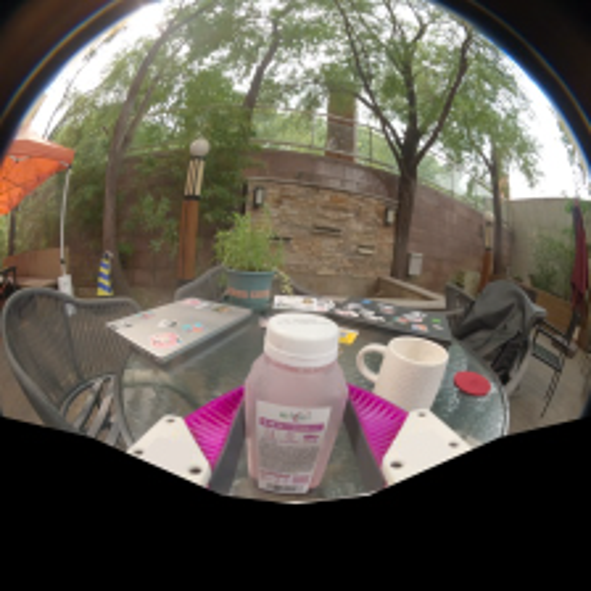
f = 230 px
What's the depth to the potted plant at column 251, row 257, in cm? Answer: roughly 63.0 cm
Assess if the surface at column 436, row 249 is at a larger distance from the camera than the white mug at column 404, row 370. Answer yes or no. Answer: yes
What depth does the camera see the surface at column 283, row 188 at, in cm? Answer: roughly 325.0 cm
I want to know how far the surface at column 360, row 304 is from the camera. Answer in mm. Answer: roughly 749 mm
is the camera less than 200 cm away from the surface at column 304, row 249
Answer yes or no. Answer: no
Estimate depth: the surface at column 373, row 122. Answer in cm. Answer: roughly 321.3 cm
